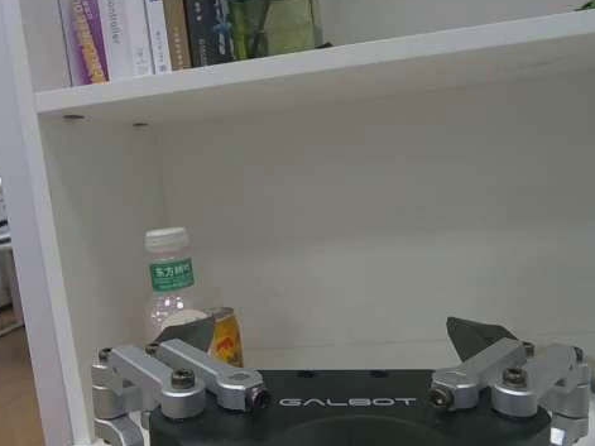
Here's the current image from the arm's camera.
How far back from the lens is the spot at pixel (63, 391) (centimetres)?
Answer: Its depth is about 78.0 centimetres.
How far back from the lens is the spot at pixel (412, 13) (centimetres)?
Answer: Its depth is about 61.2 centimetres.
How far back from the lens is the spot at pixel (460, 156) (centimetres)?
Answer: Its depth is about 62.3 centimetres.
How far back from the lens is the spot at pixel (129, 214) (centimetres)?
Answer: Its depth is about 60.8 centimetres.
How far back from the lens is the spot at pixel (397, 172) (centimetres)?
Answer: Its depth is about 64.0 centimetres.
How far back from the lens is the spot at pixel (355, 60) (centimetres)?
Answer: Its depth is about 40.2 centimetres.
